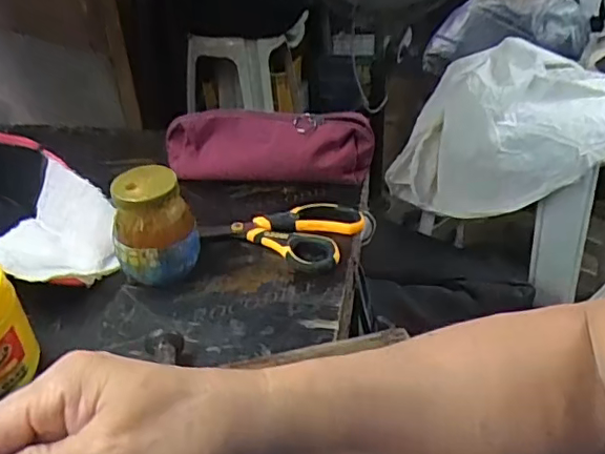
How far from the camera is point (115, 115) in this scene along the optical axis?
1672 millimetres

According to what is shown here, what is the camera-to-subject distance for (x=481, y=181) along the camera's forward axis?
1.11m

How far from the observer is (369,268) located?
1.17 m

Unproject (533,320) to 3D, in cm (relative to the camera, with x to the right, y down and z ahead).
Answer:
(12.8, 5.2, 33.3)

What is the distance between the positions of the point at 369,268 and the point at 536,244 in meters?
0.31

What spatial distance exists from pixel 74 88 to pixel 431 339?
1.52 m

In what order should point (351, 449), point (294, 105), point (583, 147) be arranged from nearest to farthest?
point (351, 449), point (583, 147), point (294, 105)

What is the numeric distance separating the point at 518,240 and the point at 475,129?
0.64m

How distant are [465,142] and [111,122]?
3.347ft

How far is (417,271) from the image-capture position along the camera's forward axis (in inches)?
46.14

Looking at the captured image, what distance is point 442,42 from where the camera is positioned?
5.075 feet

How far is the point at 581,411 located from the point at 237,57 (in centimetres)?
168.7

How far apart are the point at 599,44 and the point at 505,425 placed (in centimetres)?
177.2

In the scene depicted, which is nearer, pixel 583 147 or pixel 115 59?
pixel 583 147

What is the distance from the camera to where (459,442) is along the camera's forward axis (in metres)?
0.29

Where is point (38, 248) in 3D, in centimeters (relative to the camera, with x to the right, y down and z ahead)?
(-25.1, 2.0, 57.0)

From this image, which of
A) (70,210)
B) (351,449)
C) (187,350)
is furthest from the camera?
(70,210)

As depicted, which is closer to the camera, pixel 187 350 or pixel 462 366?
pixel 462 366

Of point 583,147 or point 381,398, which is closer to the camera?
point 381,398

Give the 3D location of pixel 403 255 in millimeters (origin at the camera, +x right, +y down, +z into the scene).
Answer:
(200, 57, 1186)

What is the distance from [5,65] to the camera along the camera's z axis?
1.76 metres

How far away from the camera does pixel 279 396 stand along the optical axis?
0.844 ft

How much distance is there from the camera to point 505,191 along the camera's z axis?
1.10 meters
